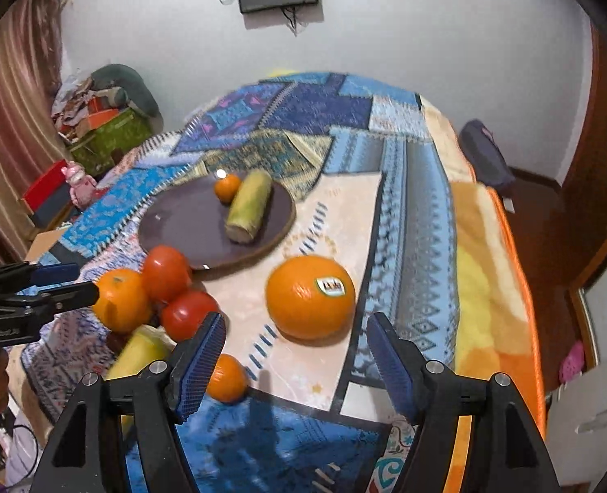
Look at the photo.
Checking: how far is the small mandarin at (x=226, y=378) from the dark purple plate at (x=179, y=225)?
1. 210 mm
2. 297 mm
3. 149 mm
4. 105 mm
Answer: 1
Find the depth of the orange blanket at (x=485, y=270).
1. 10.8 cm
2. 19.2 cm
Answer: 2
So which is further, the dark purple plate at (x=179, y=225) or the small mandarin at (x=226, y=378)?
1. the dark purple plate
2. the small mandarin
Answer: 1
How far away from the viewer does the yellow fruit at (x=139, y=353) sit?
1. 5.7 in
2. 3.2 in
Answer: 1
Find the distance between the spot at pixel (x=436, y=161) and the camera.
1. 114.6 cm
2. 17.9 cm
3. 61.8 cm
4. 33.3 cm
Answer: 4
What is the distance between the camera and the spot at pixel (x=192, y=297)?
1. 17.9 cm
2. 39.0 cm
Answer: 1
